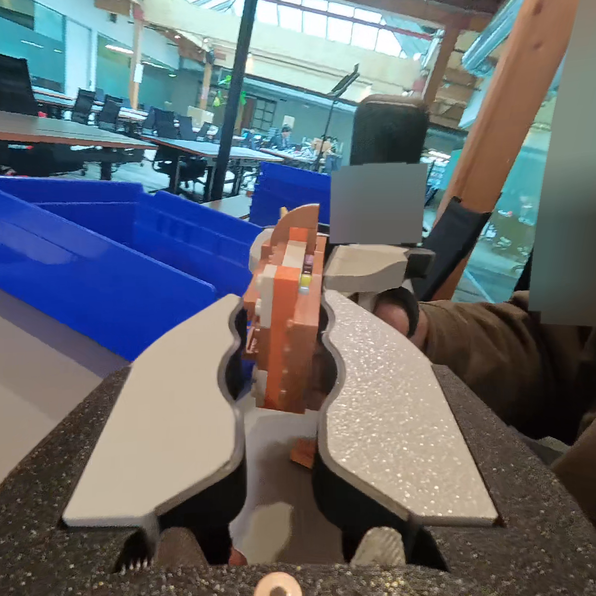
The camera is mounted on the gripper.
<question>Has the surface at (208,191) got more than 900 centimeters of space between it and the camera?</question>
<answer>nope</answer>
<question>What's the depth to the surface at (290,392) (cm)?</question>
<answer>11.6 centimeters</answer>
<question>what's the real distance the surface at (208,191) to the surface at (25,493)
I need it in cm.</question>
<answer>474.8 centimeters</answer>
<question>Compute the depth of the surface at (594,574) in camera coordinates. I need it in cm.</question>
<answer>5.5 centimeters</answer>
